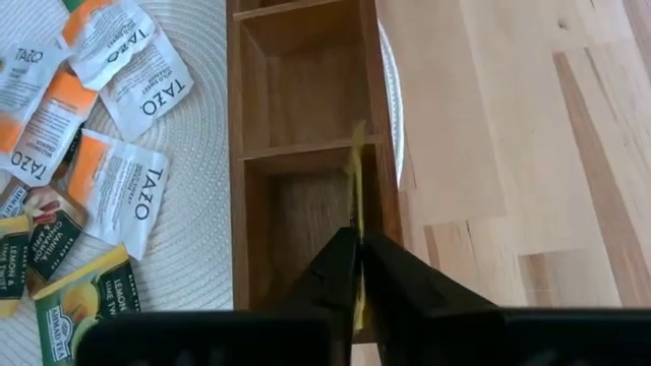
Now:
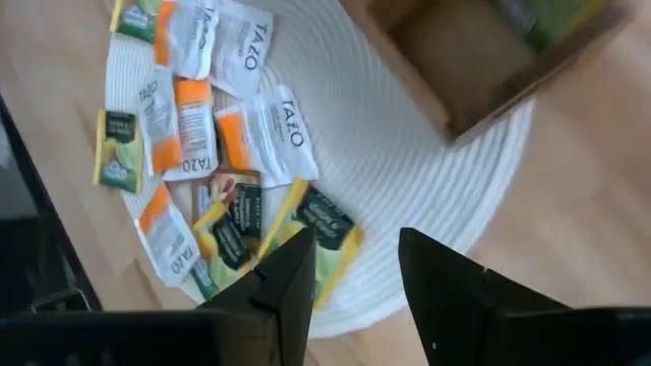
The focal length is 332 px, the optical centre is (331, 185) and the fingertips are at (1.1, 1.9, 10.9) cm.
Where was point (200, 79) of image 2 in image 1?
[88, 89]
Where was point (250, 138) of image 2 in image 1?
[101, 178]
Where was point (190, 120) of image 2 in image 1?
[51, 119]
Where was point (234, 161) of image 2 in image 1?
[72, 187]
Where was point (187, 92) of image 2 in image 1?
[67, 89]
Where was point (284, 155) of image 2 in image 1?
[123, 216]
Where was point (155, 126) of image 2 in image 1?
[10, 95]
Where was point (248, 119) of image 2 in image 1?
[111, 159]
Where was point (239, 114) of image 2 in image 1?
[106, 147]
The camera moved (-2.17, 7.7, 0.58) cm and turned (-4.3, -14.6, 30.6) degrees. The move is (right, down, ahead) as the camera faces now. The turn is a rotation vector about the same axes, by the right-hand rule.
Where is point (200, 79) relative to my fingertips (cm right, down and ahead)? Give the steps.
Same point in image 1: (88, 89)
Lens distortion: small
Corrected for the turn = (88, 89) rotated by (4.3, 14.6, -30.6) degrees = (177, 178)
Disparity in y = 178 − 79 = 99 px
Pixels from centre = 178 − 185 = -7 px
Depth = (focal length × move down − pixels from centre × move ahead) ÷ disparity = (332 × 7.7 − (-7) × 0.58) ÷ 99 = (2556.4 − (-4.06)) ÷ 99 = 2560.46 ÷ 99 = 25.9 cm
Right of the camera = (x − centre x) × depth ÷ focal length = (200 − 331) × 25.9 ÷ 332 = -10.2 cm
Down from the camera = (y − centre y) × depth ÷ focal length = (79 − 185) × 25.9 ÷ 332 = -8.3 cm
From the fingertips = (right, down, depth) − fingertips = (-10.2, -8.3, 25.9) − (1.1, 1.9, 10.9) = (-11.3, -10.2, 15.0) cm
Between the fingers? no
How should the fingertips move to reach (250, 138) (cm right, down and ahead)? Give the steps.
Same point in image 1: (101, 178)
Lens distortion: small
Corrected for the turn = (101, 178) rotated by (4.3, 14.6, -30.6) degrees = (225, 239)
Disparity in y = 239 − 138 = 101 px
Pixels from centre = 239 − 185 = 54 px
Depth = (focal length × move down − pixels from centre × move ahead) ÷ disparity = (332 × 7.7 − 54 × 0.58) ÷ 101 = (2556.4 − 31.32) ÷ 101 = 2525.08 ÷ 101 = 25.0 cm
Right of the camera = (x − centre x) × depth ÷ focal length = (250 − 331) × 25.0 ÷ 332 = -6.1 cm
Down from the camera = (y − centre y) × depth ÷ focal length = (138 − 185) × 25.0 ÷ 332 = -3.5 cm
From the fingertips = (right, down, depth) − fingertips = (-6.1, -3.5, 25.0) − (1.1, 1.9, 10.9) = (-7.2, -5.4, 14.1) cm
Between the fingers? no
